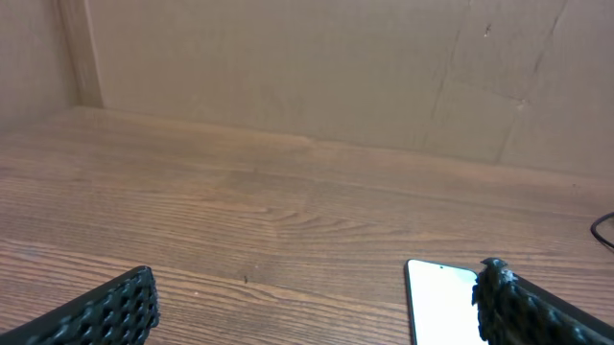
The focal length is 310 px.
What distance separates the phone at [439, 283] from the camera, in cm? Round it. ~32 cm
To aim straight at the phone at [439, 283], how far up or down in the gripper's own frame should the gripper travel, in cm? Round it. down 17 cm
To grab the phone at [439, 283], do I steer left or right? right
